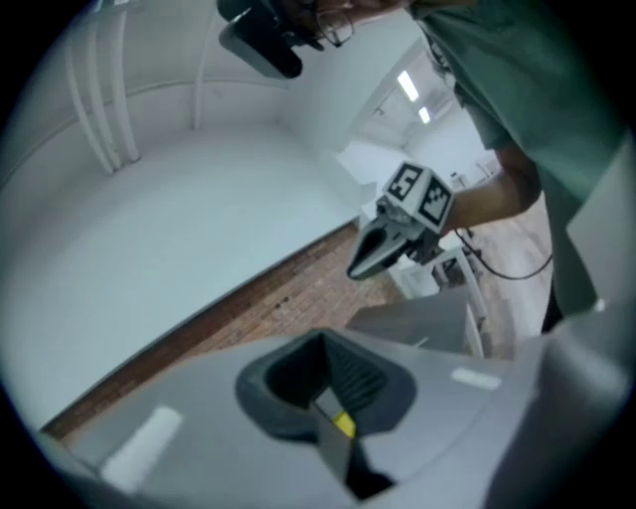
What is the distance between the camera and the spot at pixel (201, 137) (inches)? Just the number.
37.5
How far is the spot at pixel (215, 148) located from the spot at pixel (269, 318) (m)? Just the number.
1.463
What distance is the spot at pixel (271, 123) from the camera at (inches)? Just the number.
59.3
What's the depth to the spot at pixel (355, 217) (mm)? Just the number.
1431
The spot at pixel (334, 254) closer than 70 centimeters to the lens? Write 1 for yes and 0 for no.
0
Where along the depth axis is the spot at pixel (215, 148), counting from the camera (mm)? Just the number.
983
